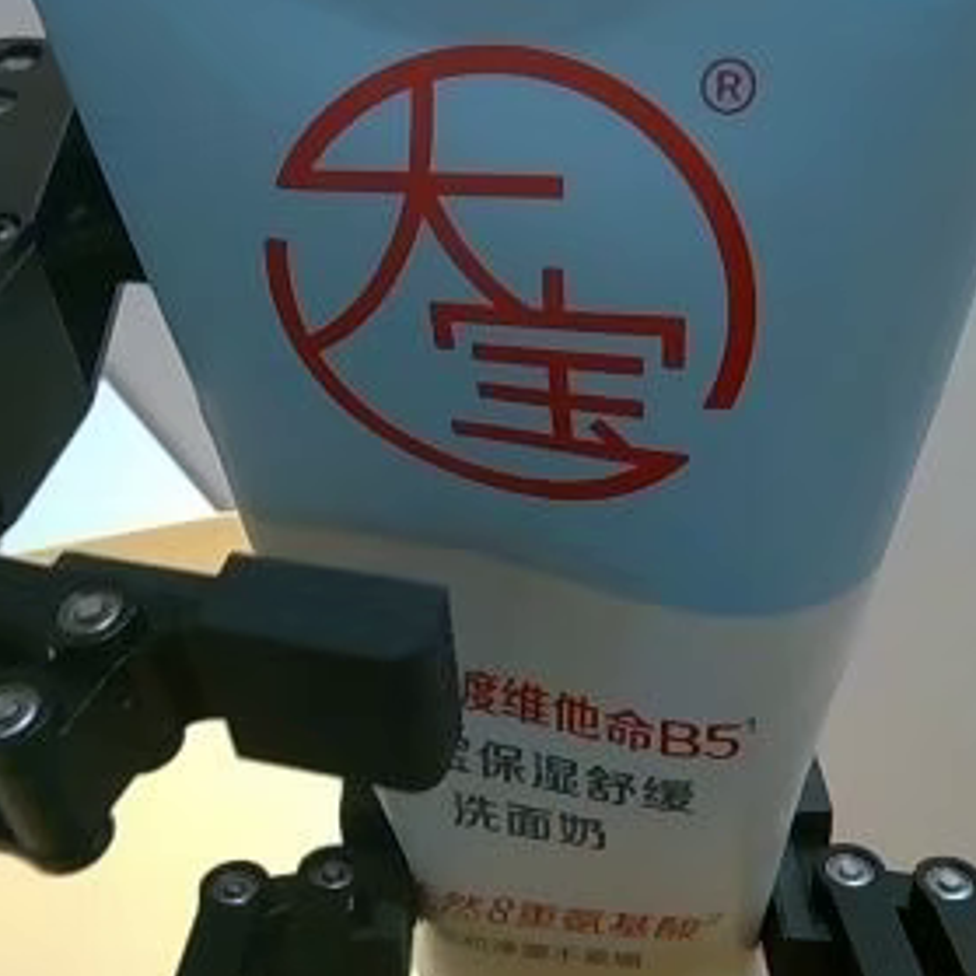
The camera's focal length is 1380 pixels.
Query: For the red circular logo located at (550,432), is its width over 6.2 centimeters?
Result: no
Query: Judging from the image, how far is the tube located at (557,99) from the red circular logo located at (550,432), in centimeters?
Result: About 3 centimeters.
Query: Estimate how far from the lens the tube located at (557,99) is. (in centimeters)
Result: Roughly 10 centimeters.
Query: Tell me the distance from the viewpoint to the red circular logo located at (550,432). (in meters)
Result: I'd estimate 0.11 meters.
